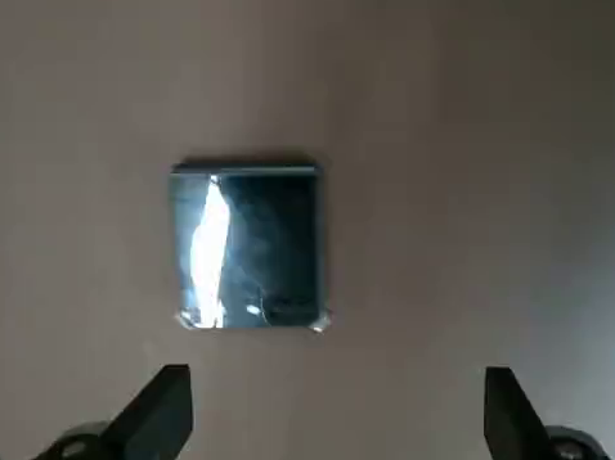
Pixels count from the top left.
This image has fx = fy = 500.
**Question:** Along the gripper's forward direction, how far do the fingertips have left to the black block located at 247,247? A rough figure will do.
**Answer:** Estimated 10 cm.

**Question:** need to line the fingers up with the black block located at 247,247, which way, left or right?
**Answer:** From what I can see, left.

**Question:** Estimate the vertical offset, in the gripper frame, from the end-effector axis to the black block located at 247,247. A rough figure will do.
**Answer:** The gripper should go 2 cm up.

